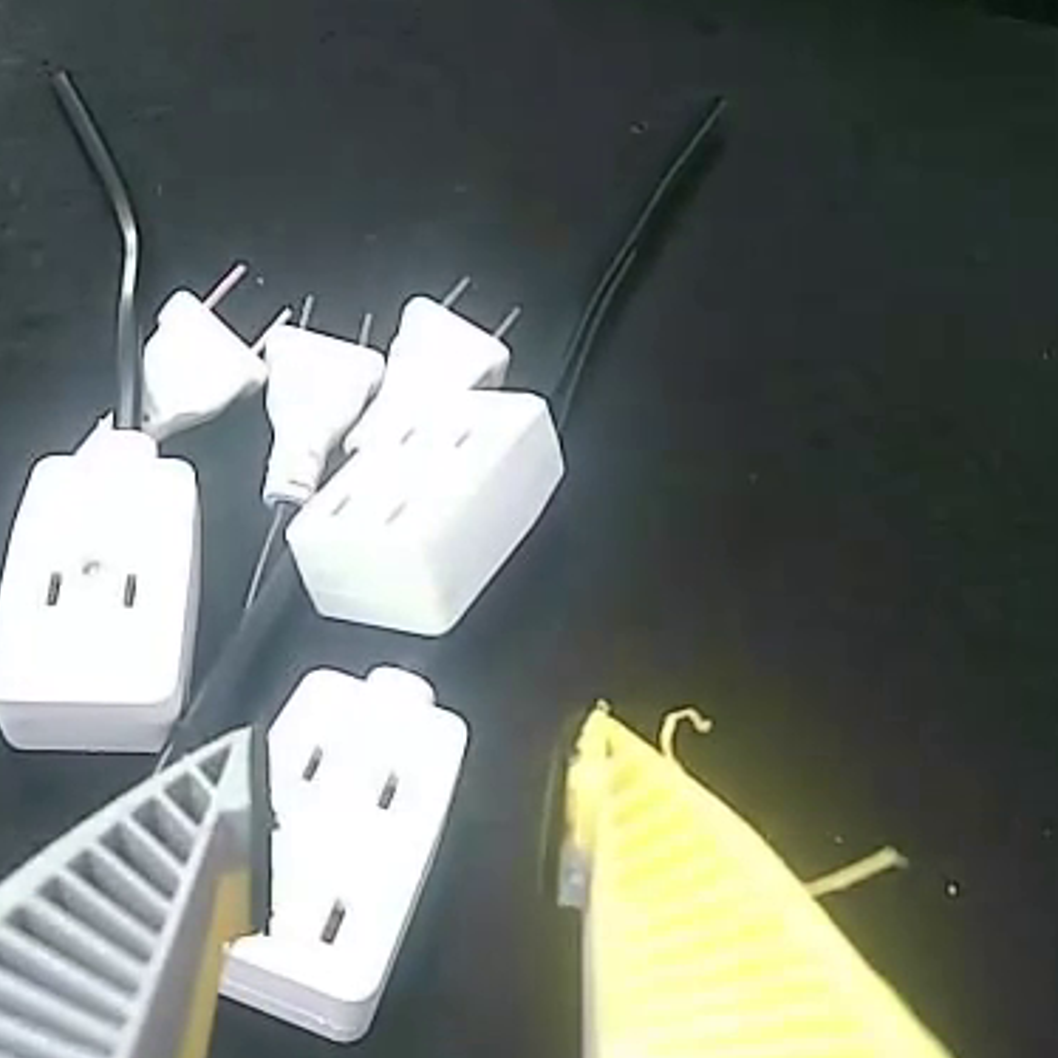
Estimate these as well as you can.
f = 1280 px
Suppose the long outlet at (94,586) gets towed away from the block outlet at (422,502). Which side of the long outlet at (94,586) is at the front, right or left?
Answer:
Left.
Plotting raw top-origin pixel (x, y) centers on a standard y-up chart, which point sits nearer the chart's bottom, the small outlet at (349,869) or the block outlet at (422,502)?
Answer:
The block outlet.
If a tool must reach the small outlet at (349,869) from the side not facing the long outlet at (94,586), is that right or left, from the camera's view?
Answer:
Right.
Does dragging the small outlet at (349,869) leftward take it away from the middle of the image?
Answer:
Yes.
